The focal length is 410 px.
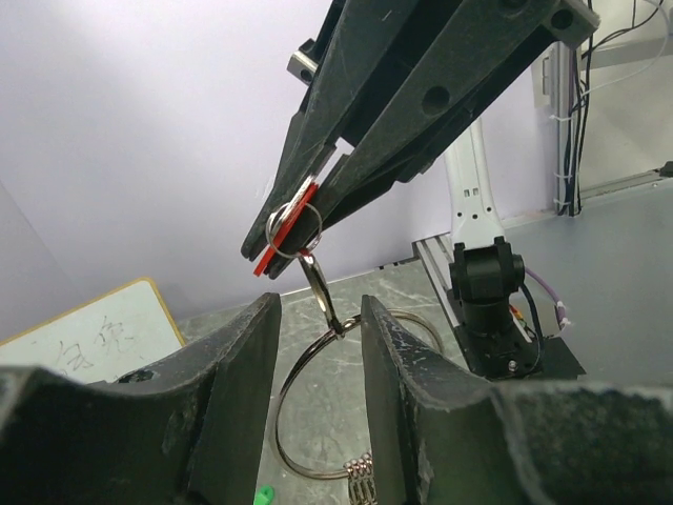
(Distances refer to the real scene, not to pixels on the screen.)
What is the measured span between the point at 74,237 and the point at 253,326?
86.6cm

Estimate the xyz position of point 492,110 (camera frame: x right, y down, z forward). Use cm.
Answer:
(27.7, -25.5, 72.3)

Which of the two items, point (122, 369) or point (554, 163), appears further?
point (554, 163)

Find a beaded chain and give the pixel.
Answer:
[363, 479]

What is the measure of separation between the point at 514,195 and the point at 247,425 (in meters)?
0.814

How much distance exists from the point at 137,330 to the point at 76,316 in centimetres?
11.2

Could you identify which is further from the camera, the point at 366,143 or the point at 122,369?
the point at 122,369

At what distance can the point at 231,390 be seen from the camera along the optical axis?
0.278 feet

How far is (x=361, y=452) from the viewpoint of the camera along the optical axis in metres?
0.479

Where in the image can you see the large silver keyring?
(286, 421)

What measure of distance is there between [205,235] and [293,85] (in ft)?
1.100

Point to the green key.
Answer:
[263, 492]

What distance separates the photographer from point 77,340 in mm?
676

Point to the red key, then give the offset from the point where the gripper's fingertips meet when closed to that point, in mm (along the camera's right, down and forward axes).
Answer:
[277, 238], offset (-20, -24, -19)

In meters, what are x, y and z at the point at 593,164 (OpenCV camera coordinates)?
(0.493, -0.173, 0.779)

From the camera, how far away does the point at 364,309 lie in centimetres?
13.7

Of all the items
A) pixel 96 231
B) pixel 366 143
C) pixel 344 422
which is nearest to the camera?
pixel 366 143

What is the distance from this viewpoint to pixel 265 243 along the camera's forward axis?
142mm

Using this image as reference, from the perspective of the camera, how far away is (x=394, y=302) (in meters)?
0.703

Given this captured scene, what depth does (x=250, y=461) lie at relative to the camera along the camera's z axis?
0.344 feet

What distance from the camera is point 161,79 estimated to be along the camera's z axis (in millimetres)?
682
